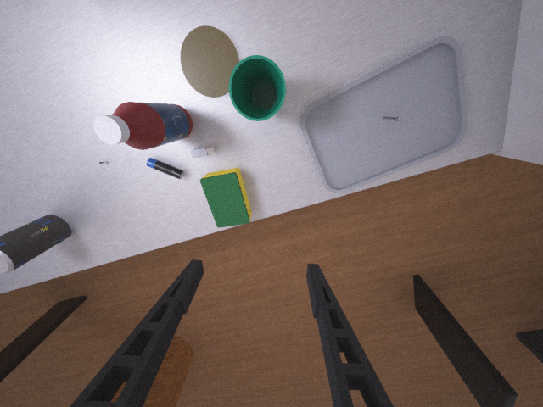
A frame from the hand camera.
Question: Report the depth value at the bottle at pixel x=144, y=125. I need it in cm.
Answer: 24cm

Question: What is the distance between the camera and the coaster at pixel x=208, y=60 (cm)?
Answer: 31cm

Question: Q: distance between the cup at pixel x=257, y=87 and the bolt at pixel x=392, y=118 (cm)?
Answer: 23cm

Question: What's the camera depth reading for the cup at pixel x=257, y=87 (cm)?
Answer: 32cm

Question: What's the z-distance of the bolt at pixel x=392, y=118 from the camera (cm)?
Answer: 33cm

